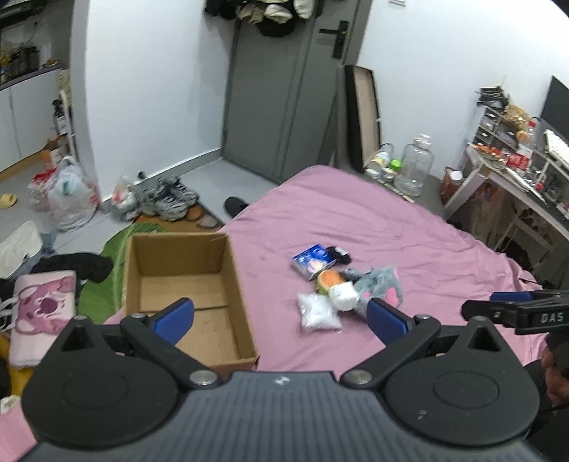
Of pixel [400, 62] and pixel [115, 384], is the latter farther from the camera? True or false?

false

Give the depth of pixel [220, 162] relative to the camera. Measure in inches.

68.8

is pixel [401, 199] more distant from the lens than pixel [159, 60]
True or false?

false

please estimate depth for pixel [371, 177]
Measure in inches.

37.5

Does the gap between the lens and pixel [277, 24] exceed 70 inches? True or false?

false

What's the length of the vector from pixel [159, 60] to pixel [220, 162], in inches?

33.8

